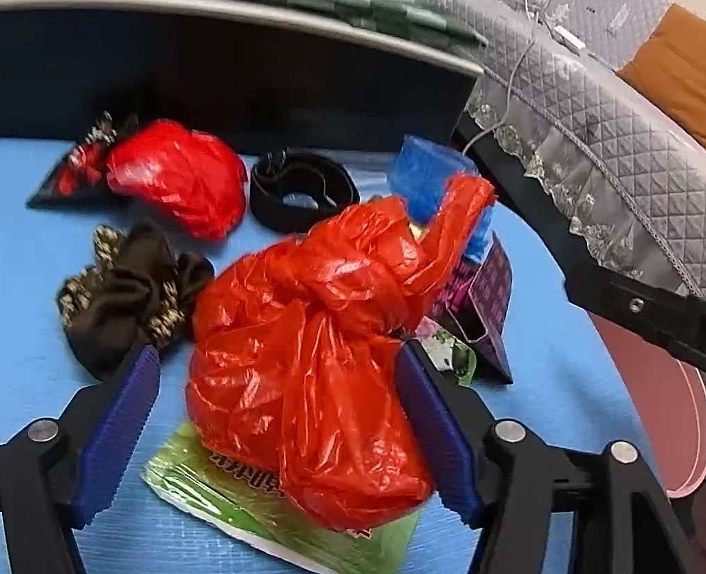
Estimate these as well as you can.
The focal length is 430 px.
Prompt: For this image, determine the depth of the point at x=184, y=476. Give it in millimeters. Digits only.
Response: 125

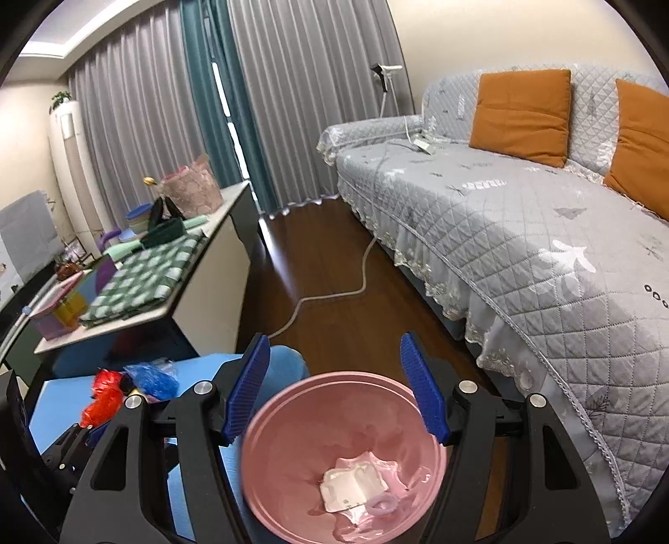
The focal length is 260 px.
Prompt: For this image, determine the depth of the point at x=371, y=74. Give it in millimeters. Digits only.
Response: 1627

